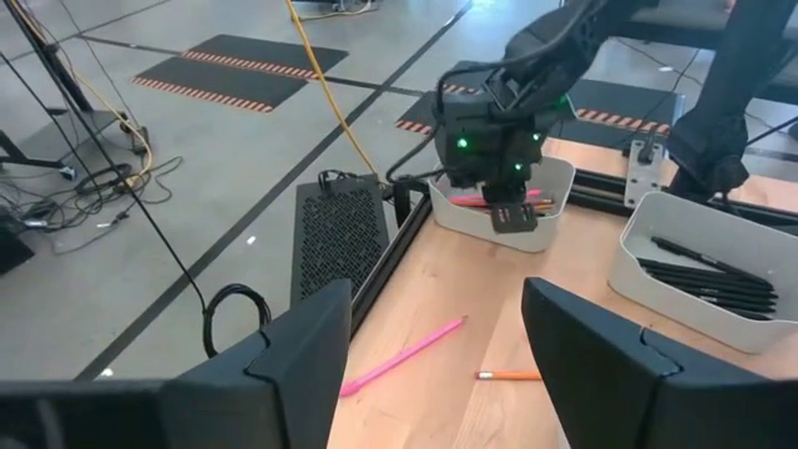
The long pink pencil seen at <353, 386> sideways from the fingers: how far? -> 6.7 cm to the left
Determine if the end effector, advanced 57 cm along its pointing direction, would still be short of the long pink pencil seen at <353, 386>. (Y/N) -> N
